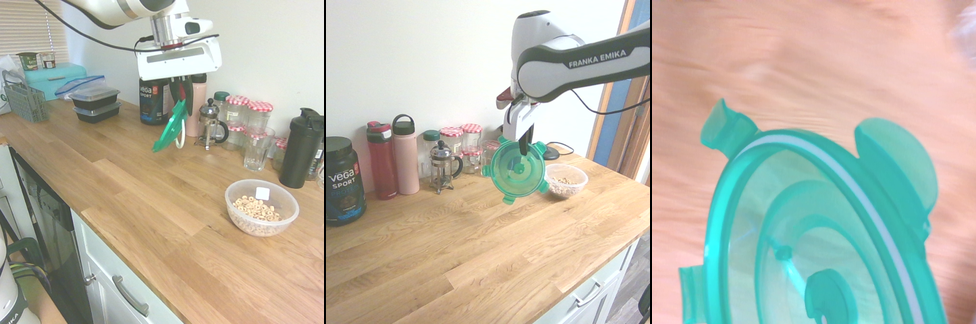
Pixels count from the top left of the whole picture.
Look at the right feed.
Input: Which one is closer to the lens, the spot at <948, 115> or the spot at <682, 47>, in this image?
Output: the spot at <682, 47>
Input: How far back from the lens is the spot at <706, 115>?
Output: approx. 36.1 cm
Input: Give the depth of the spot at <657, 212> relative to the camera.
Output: approx. 34.3 cm
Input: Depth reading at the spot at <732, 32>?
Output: approx. 37.2 cm
